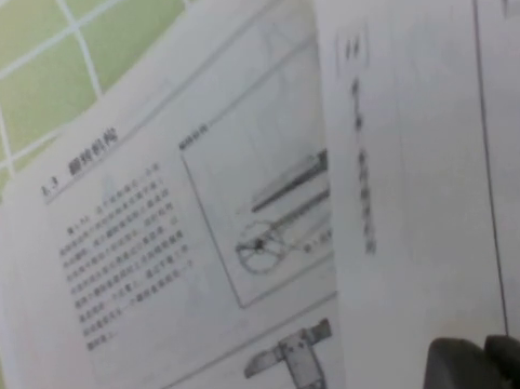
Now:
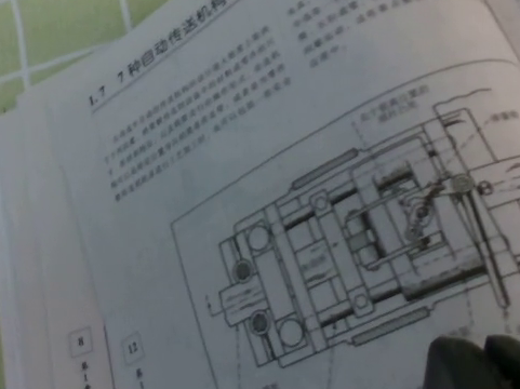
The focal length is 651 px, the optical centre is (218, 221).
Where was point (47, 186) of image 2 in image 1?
[41, 280]
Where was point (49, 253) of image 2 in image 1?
[50, 352]
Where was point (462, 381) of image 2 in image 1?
on the gripper
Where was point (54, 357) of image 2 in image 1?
out of view
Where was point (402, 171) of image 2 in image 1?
moved
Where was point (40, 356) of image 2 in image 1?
out of view
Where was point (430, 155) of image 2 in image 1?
moved
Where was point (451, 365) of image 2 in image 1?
on the gripper
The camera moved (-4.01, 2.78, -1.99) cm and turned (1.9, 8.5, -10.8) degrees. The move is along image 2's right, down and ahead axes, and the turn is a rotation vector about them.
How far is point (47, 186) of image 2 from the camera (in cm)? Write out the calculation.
In image 1: (41, 280)
Lens distortion: small
With the camera's turn undone = (41, 280) rotated by (-1.9, -8.5, 10.8) degrees = (-79, 260)
Parallax in x = -79 - 47 = -126 px
Pixels from centre = -79 - 218 = -297 px
Depth = (focal length × move right - pixels from centre × move ahead) / parallax = (651 × (-4.01) - (-297) × (-1.99)) / (-126) = (-2610.51 - 591.03) / (-126) = -3201.54 / (-126) = 25.4 cm
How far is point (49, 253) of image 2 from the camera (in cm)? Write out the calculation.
In image 1: (50, 352)
Lens distortion: small
With the camera's turn undone = (50, 352) rotated by (-1.9, -8.5, 10.8) degrees = (-85, 337)
Parallax in x = -85 - 49 = -134 px
Pixels from centre = -85 - 218 = -303 px
Depth = (focal length × move right - pixels from centre × move ahead) / parallax = (651 × (-4.01) - (-303) × (-1.99)) / (-134) = (-2610.51 - 602.97) / (-134) = -3213.48 / (-134) = 24.0 cm
